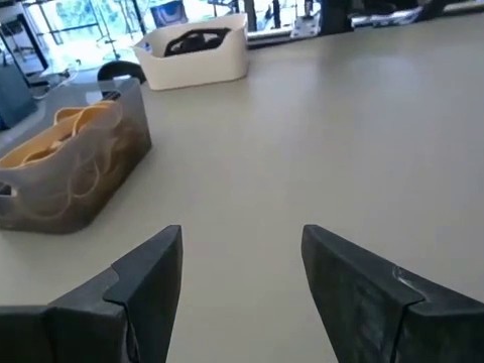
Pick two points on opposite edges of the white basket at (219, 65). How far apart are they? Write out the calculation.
True span: about 18.1 cm
Edge pixels: (140, 64), (245, 44)
Apparent span = sqrt((245 - 140)^2 + (64 - 44)^2) = 107 px
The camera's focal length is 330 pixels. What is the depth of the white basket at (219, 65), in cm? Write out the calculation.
Depth = focal length * true span / apparent span = 330 * 18.1 / 107 = 55.8 cm
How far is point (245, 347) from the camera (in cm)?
19.3
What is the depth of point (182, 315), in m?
0.219
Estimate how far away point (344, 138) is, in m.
0.343
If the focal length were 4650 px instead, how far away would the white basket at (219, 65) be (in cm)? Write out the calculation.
Depth = focal length * true span / apparent span = 4650 * 18.1 / 107 = 786.6 cm
